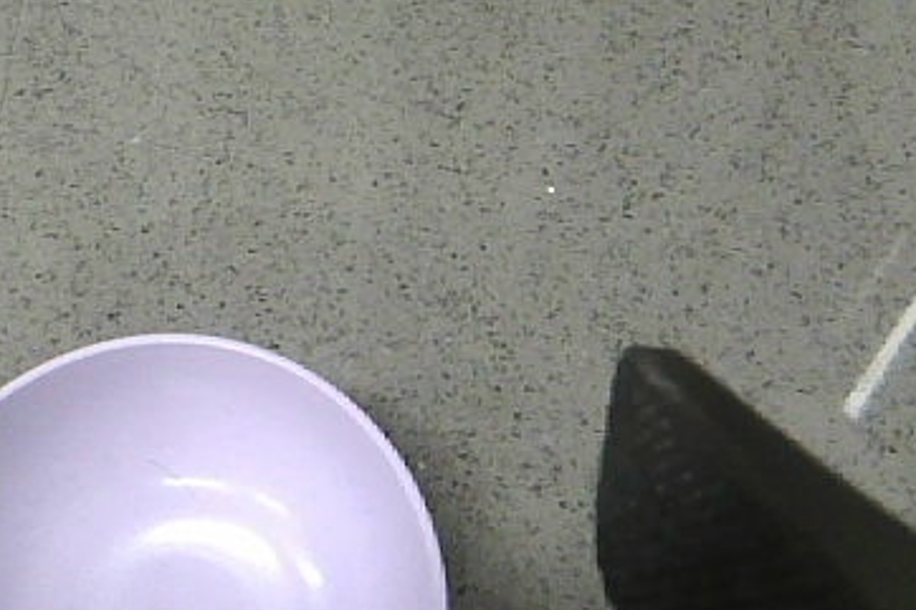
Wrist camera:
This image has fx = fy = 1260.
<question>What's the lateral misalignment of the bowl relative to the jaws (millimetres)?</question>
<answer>left by 23 millimetres</answer>
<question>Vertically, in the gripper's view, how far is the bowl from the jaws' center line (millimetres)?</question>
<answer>down by 167 millimetres</answer>
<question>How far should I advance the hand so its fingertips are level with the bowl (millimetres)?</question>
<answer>170 millimetres</answer>
